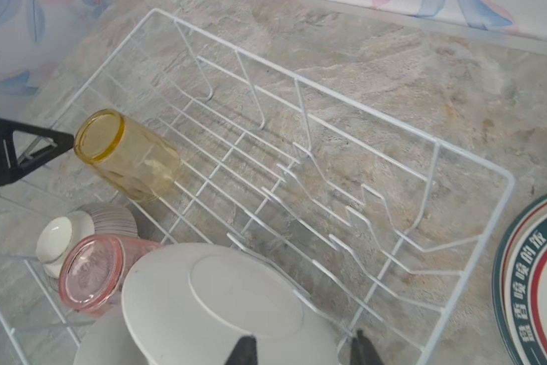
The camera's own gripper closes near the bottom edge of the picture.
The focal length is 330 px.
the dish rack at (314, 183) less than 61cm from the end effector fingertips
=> yes
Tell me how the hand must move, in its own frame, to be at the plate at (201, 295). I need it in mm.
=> left: 69mm / down: 95mm / forward: 111mm
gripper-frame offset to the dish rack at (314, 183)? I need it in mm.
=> right: 16mm / down: 111mm / forward: 286mm
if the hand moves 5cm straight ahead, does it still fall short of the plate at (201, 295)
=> yes
